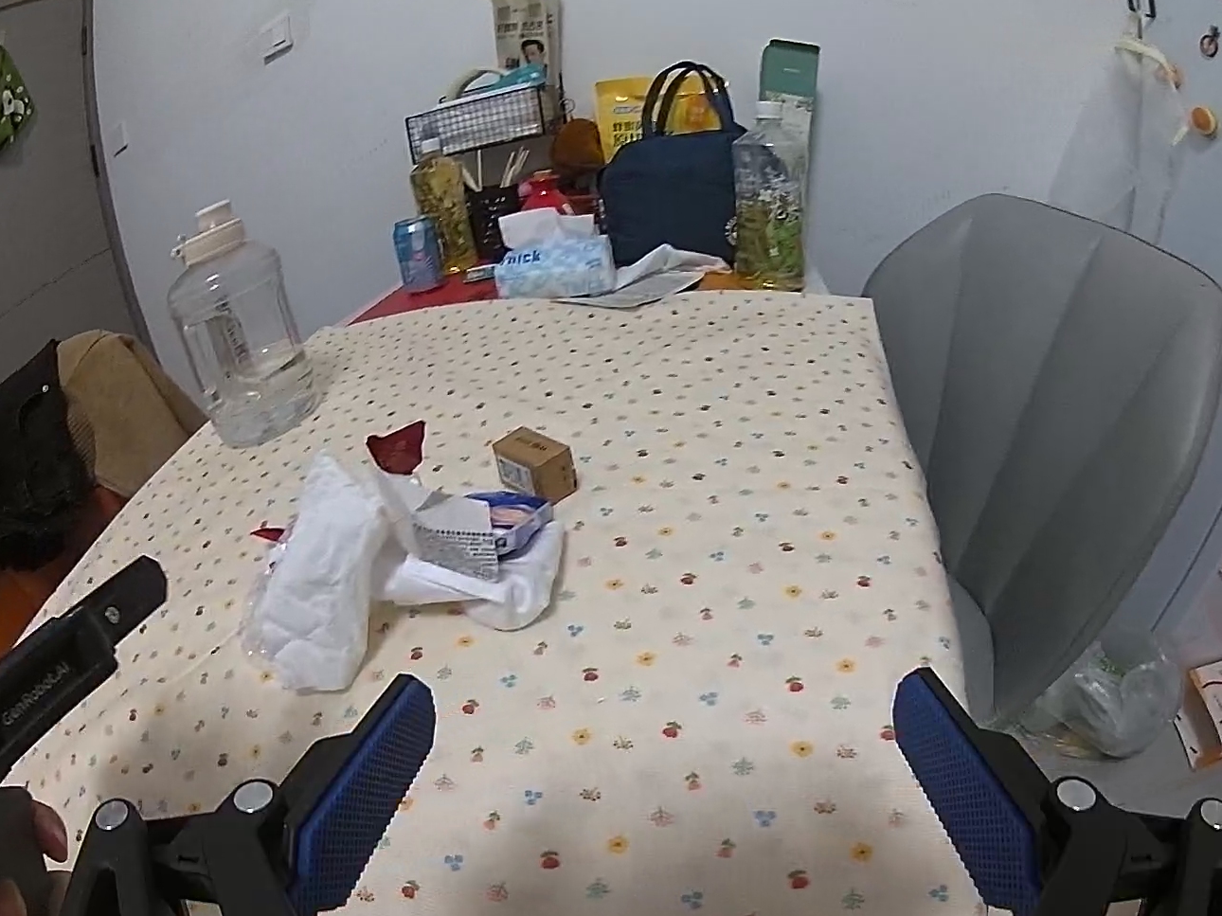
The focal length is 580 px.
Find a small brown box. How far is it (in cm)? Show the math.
Pixel: (531, 463)
Endpoints: (492, 450), (575, 477)
Span in the image = sqrt((575 - 492)^2 + (477 - 450)^2) = 87 px
Real span: about 5.4 cm
Depth = focal length * real span / span in the image = 580 * 5.4 / 87 = 36.0 cm
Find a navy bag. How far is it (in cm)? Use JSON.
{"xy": [669, 186], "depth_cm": 66.4}
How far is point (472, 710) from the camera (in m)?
0.24
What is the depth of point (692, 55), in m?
0.80
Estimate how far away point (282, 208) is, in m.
1.01
